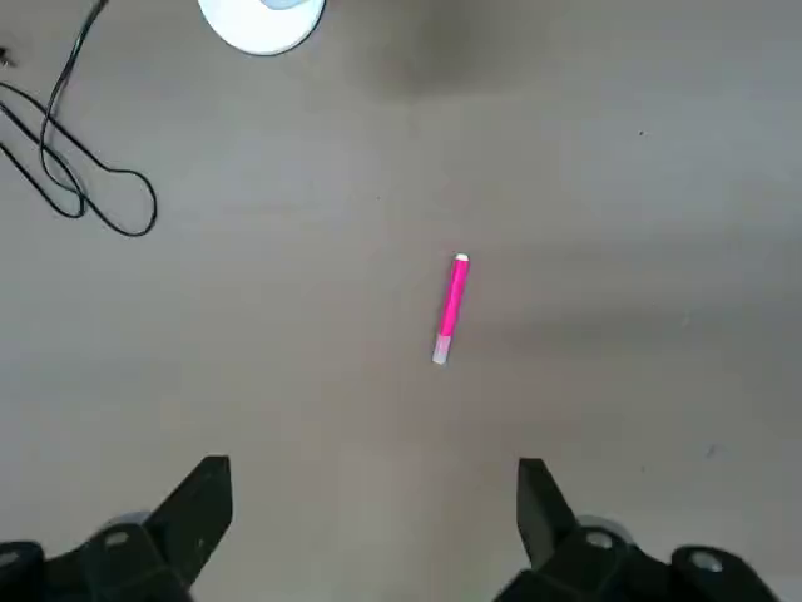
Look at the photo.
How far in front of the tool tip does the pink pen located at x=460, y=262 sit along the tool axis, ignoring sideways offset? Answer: 0.411 metres
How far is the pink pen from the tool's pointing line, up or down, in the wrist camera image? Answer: Up by 0.051 metres
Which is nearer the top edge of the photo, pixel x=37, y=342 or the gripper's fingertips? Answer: Pixel x=37, y=342
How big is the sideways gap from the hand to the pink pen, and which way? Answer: Right by 0.067 metres
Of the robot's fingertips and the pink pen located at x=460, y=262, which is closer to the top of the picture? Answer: The pink pen located at x=460, y=262
